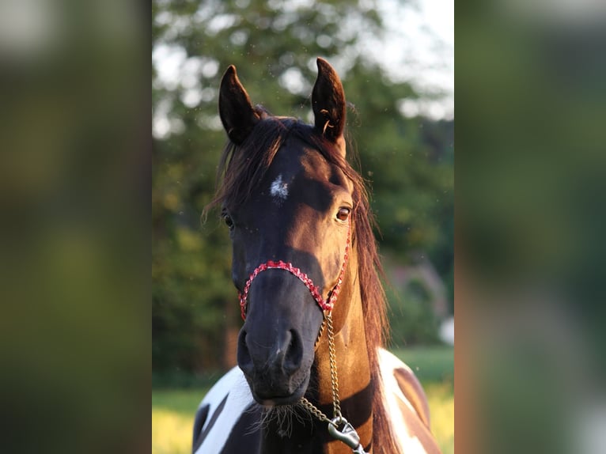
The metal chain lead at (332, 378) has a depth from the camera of 155.7 cm.
